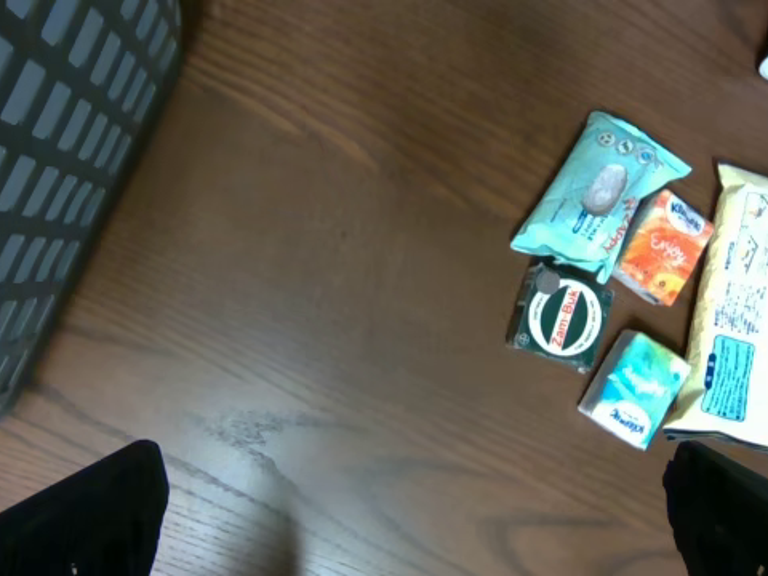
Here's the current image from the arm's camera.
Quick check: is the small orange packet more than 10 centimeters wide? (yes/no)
no
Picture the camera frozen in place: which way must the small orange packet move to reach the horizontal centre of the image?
left
